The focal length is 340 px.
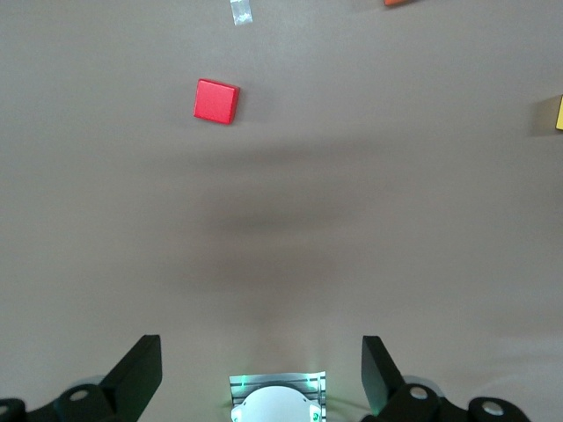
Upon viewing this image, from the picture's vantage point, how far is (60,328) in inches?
25.03

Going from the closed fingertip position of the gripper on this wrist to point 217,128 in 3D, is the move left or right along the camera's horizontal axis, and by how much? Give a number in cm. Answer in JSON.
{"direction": "left", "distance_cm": 8.8}

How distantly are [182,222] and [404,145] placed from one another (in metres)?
0.37

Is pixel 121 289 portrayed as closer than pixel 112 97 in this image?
No

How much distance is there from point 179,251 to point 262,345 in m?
0.25

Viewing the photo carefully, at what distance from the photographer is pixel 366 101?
1.618 ft

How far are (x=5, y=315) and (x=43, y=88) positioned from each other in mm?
426

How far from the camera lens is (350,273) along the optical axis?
0.60 metres

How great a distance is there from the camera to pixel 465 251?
1.940 ft

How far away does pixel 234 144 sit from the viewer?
0.51m

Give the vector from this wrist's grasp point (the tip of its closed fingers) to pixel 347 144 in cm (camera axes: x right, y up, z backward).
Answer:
(10.7, 16.9, -35.2)

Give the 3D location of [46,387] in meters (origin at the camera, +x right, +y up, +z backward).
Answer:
(-0.487, -0.353, -0.692)

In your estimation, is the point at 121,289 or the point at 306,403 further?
the point at 306,403

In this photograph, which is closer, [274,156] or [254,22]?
[254,22]

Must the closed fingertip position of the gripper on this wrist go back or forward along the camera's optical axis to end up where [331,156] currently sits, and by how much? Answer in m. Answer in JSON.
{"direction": "forward", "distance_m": 0.359}

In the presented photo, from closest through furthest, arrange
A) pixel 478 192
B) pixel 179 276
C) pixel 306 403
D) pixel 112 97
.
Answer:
pixel 112 97, pixel 478 192, pixel 179 276, pixel 306 403

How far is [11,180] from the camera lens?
1.725 feet

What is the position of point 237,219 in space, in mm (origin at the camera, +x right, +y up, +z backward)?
(-76, -7, -559)

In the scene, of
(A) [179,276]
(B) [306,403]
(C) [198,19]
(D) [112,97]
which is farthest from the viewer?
(B) [306,403]

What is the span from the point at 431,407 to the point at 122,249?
22.55 inches

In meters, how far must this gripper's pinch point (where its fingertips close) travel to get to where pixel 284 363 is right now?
0.57

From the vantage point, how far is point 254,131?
0.51 metres

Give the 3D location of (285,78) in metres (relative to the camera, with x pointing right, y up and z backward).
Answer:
(0.002, 0.192, -0.480)

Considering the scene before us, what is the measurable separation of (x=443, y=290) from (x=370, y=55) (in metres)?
0.43

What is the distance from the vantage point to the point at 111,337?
0.65 meters

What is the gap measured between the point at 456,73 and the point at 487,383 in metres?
0.63

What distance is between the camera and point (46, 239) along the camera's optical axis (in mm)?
565
